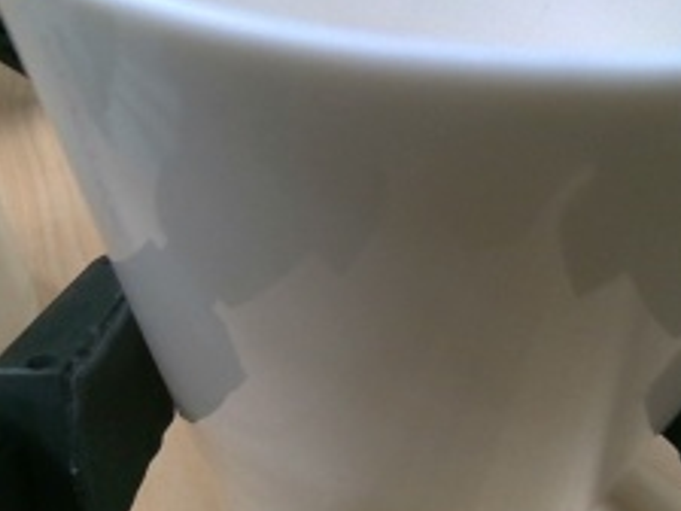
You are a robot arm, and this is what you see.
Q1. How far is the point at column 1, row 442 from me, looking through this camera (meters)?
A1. Its depth is about 0.067m.

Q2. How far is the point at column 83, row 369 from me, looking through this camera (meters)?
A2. Its depth is about 0.067m.

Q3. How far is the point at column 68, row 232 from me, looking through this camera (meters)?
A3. Its depth is about 0.226m.

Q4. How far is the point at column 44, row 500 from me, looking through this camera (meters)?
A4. Its depth is about 0.068m.

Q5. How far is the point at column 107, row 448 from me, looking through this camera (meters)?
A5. Its depth is about 0.071m.

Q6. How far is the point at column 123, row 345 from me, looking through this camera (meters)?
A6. Its depth is about 0.074m.

